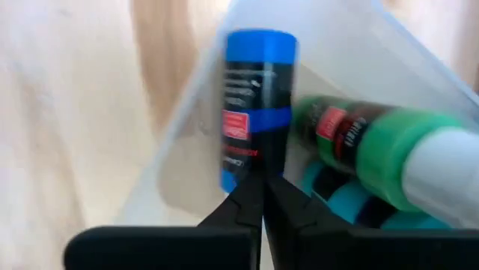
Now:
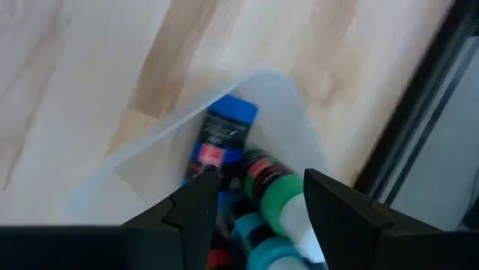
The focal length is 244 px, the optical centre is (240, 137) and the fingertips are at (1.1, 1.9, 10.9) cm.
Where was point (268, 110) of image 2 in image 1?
[310, 38]
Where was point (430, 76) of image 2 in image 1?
out of view
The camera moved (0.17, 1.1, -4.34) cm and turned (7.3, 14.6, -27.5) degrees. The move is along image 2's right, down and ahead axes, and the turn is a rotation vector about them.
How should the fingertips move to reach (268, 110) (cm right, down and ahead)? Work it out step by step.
Match in image 1: (310, 38)
Lens distortion: small
Without the rotation = (310, 38) rotated by (-7.3, -14.6, 27.5) degrees = (274, 101)
Shift in y = 101 - 110 = -9 px, too small to triangulate
Depth by eye ~ 19.4 cm
Right of the camera = (x - centre x) * depth / focal length = (268 - 240) * 19.4 / 244 = 2.2 cm
Down from the camera = (y - centre y) * depth / focal length = (110 - 137) * 19.4 / 244 = -2.1 cm
From the fingertips = (right, down, depth) - fingertips = (2.2, -2.1, 19.4) - (1.1, 1.9, 10.9) = (1.1, -4.0, 8.5) cm
Between the fingers? no
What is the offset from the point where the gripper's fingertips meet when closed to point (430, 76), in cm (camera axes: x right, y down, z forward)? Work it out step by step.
Match in image 1: out of view, so can't triangulate
Depth by eye ~ 22.9 cm
Right of the camera ~ 18.1 cm
Down from the camera ~ -5.8 cm
From the fingertips = (right, down, depth) - fingertips = (18.1, -5.8, 22.9) - (1.1, 1.9, 10.9) = (17.0, -7.7, 12.0) cm
Between the fingers? no
